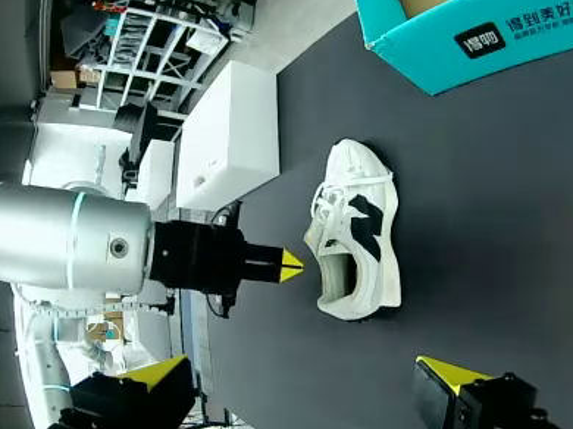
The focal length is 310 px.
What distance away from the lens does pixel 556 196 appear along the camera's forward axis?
260 mm

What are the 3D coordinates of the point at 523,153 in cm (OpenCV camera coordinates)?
(29.3, -8.7, 29.8)

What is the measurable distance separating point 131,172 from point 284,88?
3222 millimetres

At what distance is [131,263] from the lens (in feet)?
0.837

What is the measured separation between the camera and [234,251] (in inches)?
12.63

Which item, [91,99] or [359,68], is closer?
[359,68]

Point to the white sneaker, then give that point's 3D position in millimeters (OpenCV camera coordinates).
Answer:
(359, 249), at (99, 46, 409)

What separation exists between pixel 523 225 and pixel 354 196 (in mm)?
242

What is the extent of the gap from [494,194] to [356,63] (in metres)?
0.380

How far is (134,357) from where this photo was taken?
12.220ft

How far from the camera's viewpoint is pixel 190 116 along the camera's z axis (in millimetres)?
942

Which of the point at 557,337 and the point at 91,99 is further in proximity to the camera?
the point at 91,99

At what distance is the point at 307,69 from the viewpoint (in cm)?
68.8

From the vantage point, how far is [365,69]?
21.23 inches

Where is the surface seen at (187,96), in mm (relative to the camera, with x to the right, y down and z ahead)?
(-1559, -1884, 4441)

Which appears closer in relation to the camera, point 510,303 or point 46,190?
point 46,190

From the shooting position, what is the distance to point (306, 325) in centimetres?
59.7

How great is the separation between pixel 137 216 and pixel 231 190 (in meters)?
0.546
